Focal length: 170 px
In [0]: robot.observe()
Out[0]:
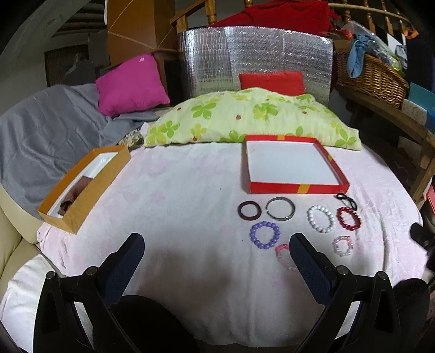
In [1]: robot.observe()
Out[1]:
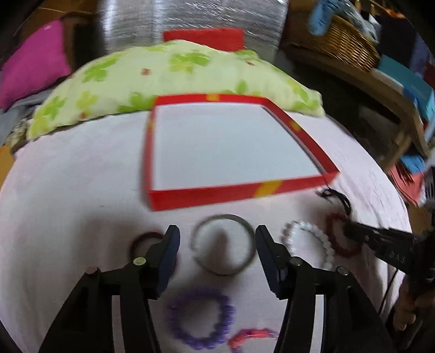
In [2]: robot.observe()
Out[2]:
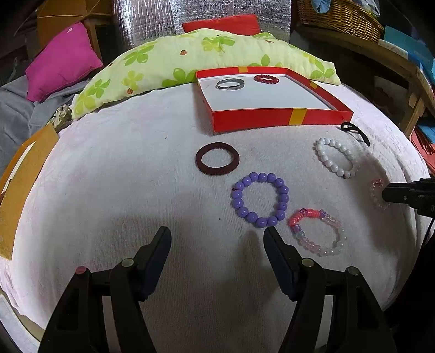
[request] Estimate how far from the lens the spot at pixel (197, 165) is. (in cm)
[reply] Roughly 18.7 centimetres
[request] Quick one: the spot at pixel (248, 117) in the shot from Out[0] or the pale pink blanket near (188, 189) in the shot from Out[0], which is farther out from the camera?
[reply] The spot at pixel (248, 117) in the shot from Out[0]
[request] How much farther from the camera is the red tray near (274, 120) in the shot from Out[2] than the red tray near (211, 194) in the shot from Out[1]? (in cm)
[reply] 5.4 centimetres
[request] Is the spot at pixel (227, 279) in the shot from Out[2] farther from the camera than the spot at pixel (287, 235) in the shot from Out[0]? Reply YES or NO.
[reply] NO
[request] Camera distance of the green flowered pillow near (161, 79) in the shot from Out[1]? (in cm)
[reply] Roughly 31.1 centimetres
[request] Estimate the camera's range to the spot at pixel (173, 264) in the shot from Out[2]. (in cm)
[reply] Roughly 12.1 centimetres
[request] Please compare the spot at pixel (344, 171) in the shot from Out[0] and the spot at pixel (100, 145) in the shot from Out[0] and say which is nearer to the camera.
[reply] The spot at pixel (344, 171) in the shot from Out[0]
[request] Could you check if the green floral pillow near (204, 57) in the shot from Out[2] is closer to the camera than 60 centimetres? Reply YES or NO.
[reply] YES
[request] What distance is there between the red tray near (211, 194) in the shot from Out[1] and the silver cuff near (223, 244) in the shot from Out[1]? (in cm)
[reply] Roughly 5.1 centimetres
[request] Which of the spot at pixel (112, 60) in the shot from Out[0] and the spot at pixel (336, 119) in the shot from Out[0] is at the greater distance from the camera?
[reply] The spot at pixel (112, 60) in the shot from Out[0]
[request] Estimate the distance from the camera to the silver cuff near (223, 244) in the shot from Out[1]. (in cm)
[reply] Roughly 15.3 centimetres
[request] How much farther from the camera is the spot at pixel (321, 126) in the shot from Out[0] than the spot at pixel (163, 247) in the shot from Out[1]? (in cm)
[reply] 44.5 centimetres
